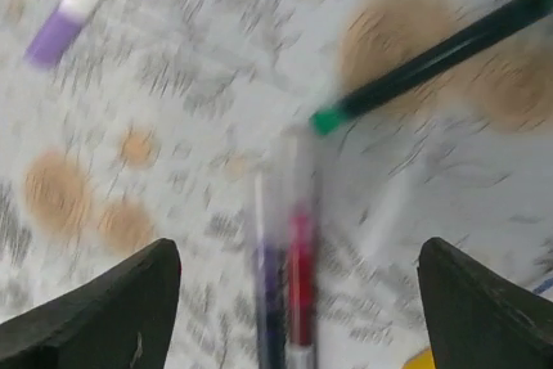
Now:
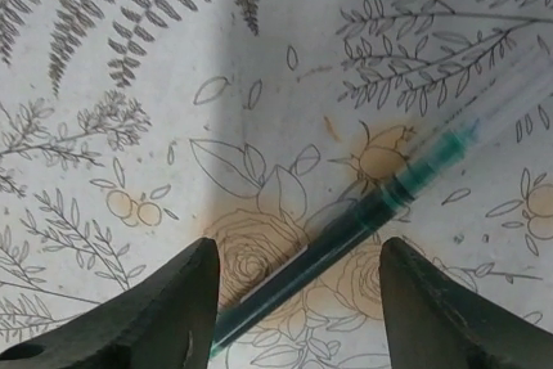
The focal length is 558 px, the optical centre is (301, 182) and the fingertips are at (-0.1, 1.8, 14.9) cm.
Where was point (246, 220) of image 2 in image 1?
[402, 9]
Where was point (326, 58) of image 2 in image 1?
out of view
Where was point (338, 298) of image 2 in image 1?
[467, 100]
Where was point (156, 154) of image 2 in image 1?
out of view
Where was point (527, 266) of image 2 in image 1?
out of view
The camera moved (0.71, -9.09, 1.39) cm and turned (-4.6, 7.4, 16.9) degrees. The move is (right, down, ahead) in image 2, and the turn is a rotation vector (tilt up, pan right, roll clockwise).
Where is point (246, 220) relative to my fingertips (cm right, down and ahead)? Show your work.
Match in image 1: (402, 9)
Lens distortion: small
Corrected for the turn = (402, 9) rotated by (4.6, -7.4, -16.9) degrees = (270, -51)
Parallax in y = -51 - 220 = -271 px
Pixels from centre = -51 - 182 = -233 px
Depth = (focal length · move down - pixels from centre · move ahead) / parallax = (558 · (-9.09) - (-233) · 1.39) / (-271) = (-5072.22 - (-323.87)) / (-271) = -4748.35 / (-271) = 17.5 cm
Right of the camera = (x - centre x) · depth / focal length = (246 - 301) · 17.5 / 558 = -1.7 cm
Down from the camera = (y - centre y) · depth / focal length = (220 - 182) · 17.5 / 558 = 1.2 cm
From the fingertips = (right, down, depth) - fingertips = (-1.7, 1.2, 17.5) - (-0.1, 1.8, 14.9) = (-1.6, -0.6, 2.6) cm
Would the fingertips close on that exact spot? no
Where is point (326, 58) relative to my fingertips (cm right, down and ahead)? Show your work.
Match in image 1: out of view, so can't triangulate
Depth ≈ 15.4 cm
Right of the camera = (x - centre x) · depth / focal length = (326 - 301) · 15.4 / 558 = 0.7 cm
Down from the camera = (y - centre y) · depth / focal length = (58 - 182) · 15.4 / 558 = -3.4 cm
From the fingertips = (right, down, depth) - fingertips = (0.7, -3.4, 15.4) - (-0.1, 1.8, 14.9) = (0.8, -5.2, 0.5) cm
Would the fingertips close on that exact spot? no
